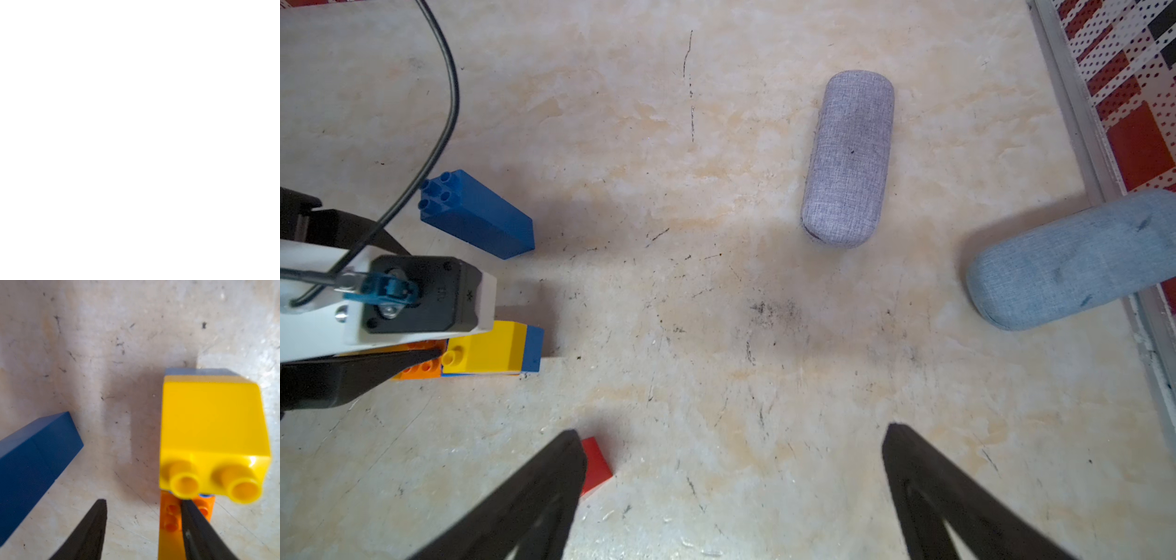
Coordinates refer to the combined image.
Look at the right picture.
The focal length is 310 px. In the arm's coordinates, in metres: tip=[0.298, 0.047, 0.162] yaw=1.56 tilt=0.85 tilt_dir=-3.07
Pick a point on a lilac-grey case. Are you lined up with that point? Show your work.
Lilac-grey case: pixel (846, 157)
Going straight down, the gripper lands at: (750, 427)
Error right in the image ≈ 0.083 m
Error up in the image ≈ 0.192 m
Image right, in the arm's axes = (cos(yaw), sin(yaw)) = (cos(1.56), sin(1.56)) = (0.011, 1.000)
Image up, in the arm's axes = (-sin(yaw), cos(yaw)) = (-1.000, 0.011)
Move = error right × image right + error up × image up = 0.083 × (0.011, 1.000) + 0.192 × (-1.000, 0.011) = (-0.191, 0.085) m
Target = tip + move = (0.298, 0.047) + (-0.191, 0.085) = (0.107, 0.132) m
Length of the move = √((-0.191)² + 0.085²) = 0.209 m
Lined up (within 0.02 m)? 0.209 ≥ 0.02, so no
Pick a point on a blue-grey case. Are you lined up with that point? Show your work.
Blue-grey case: pixel (1065, 263)
Going straight down, the gripper lands at: (750, 427)
Error right in the image ≈ 0.226 m
Error up in the image ≈ 0.103 m
Image right, in the arm's axes = (cos(yaw), sin(yaw)) = (cos(1.56), sin(1.56)) = (0.011, 1.000)
Image up, in the arm's axes = (-sin(yaw), cos(yaw)) = (-1.000, 0.011)
Move = error right × image right + error up × image up = 0.226 × (0.011, 1.000) + 0.103 × (-1.000, 0.011) = (-0.101, 0.227) m
Target = tip + move = (0.298, 0.047) + (-0.101, 0.227) = (0.197, 0.274) m
Length of the move = √((-0.101)² + 0.227²) = 0.248 m
Lined up (within 0.02 m)? 0.248 ≥ 0.02, so no
